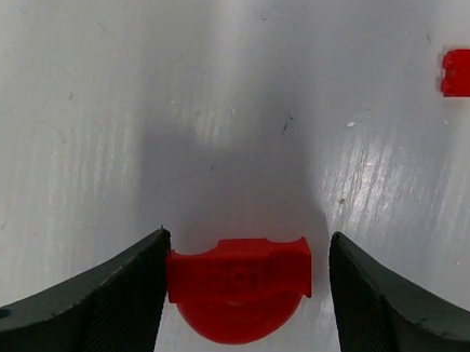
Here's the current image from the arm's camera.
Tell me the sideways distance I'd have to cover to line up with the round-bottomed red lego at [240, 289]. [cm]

0.2 centimetres to the left

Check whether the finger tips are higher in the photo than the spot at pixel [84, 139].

no

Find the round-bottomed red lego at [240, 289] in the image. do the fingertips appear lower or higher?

higher

